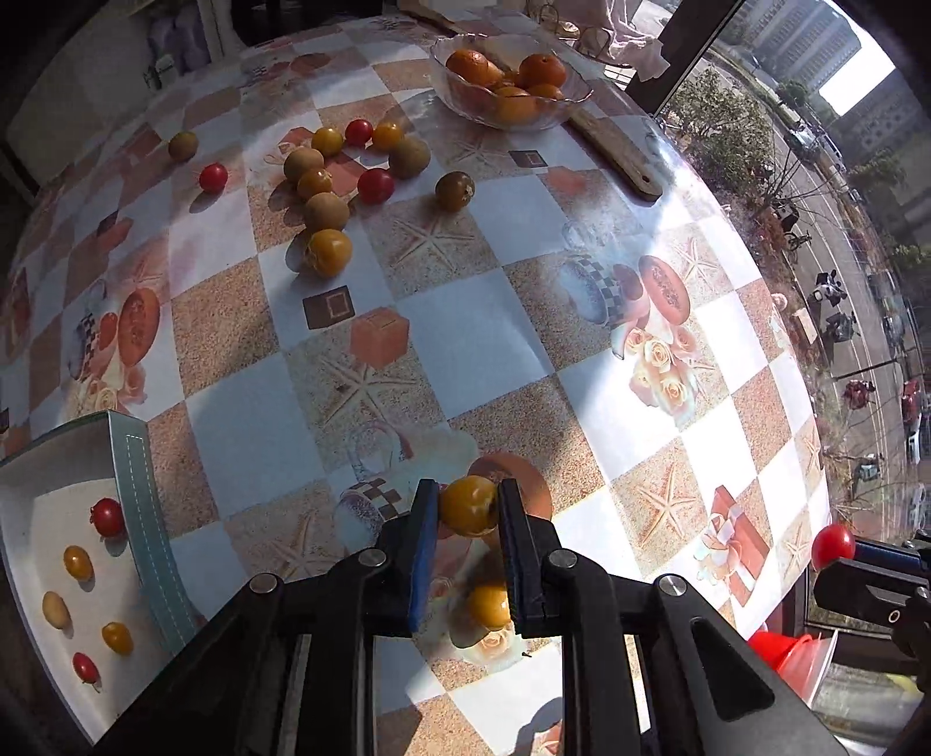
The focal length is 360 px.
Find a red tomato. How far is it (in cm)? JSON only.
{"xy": [376, 185], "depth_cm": 17.3}
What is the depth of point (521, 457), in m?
0.174
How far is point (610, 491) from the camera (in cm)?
17.8
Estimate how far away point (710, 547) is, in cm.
18.2
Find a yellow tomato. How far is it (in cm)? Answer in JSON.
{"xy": [466, 502], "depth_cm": 11.5}
